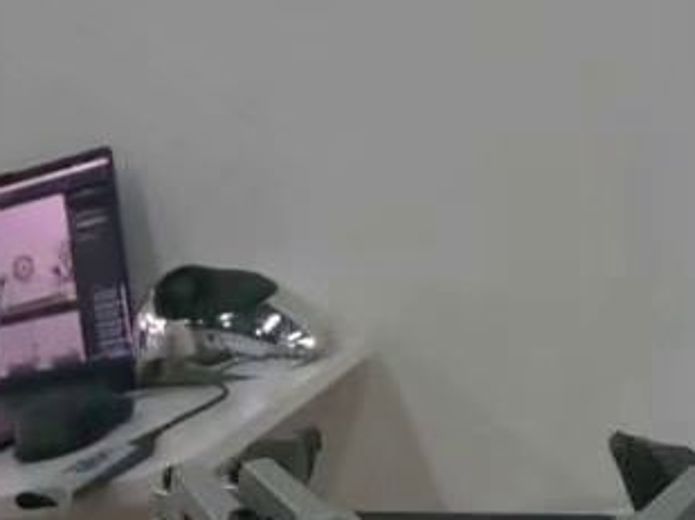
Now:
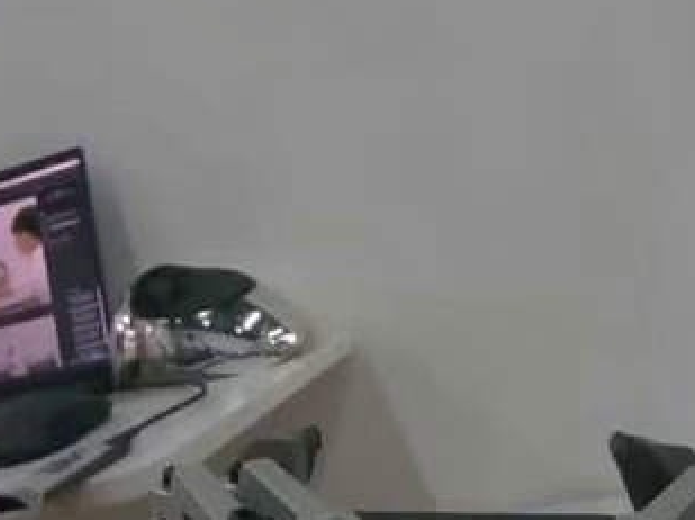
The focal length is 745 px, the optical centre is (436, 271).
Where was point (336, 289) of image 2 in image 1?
[355, 294]
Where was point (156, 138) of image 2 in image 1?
[182, 140]
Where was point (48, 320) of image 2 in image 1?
[72, 316]
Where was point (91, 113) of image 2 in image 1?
[119, 114]
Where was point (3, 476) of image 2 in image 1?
[30, 471]
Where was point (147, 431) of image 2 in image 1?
[170, 431]
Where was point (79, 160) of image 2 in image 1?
[107, 160]
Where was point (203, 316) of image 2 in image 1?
[224, 318]
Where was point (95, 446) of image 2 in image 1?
[121, 446]
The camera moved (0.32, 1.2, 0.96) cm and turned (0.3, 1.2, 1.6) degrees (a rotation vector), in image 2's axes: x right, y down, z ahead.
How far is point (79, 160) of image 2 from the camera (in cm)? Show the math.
In image 1: (107, 160)
Lens distortion: small
Corrected for the turn = (107, 160) rotated by (-0.3, -1.2, -1.6) degrees = (85, 172)
Shift in y = 172 - 160 = 12 px
Pixels from centre = 172 - 271 = -99 px
Depth = (focal length · move down - pixels from centre · move ahead) / shift = (745 · 1.2 - (-99) · 0.96) / 12 = (894 - (-95.04)) / 12 = 989.04 / 12 = 82.4 cm
